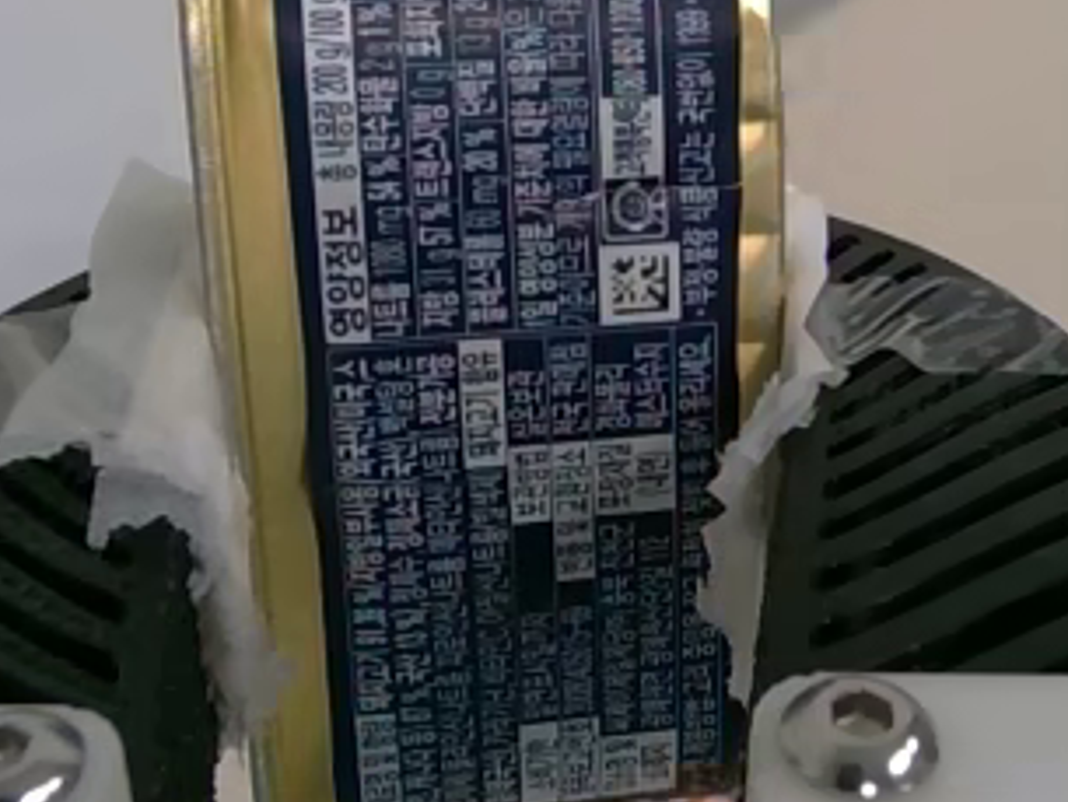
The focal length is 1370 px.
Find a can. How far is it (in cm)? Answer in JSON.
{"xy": [484, 103], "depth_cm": 10.5}
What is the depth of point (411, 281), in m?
0.106
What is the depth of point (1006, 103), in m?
0.517
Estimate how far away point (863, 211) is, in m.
0.479
